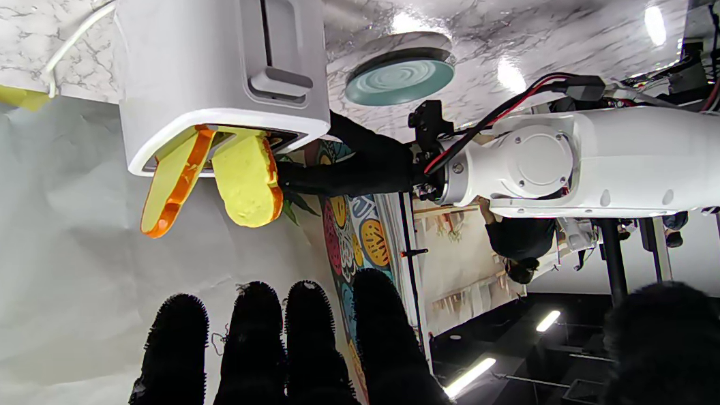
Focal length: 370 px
* **pixel (632, 161) range from camera:** 37.7 cm
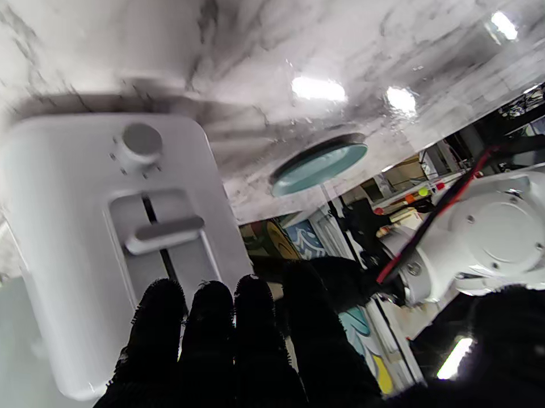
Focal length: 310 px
* **pixel (498, 220) range from camera:** 28.3 cm
